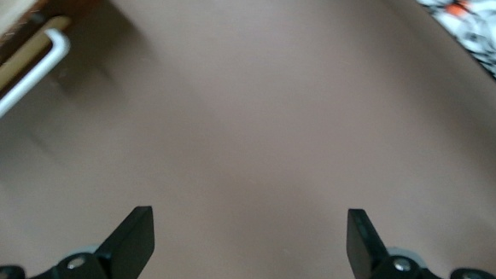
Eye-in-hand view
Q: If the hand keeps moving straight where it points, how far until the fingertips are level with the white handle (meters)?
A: 0.270
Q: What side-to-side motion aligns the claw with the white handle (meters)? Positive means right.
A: -0.259
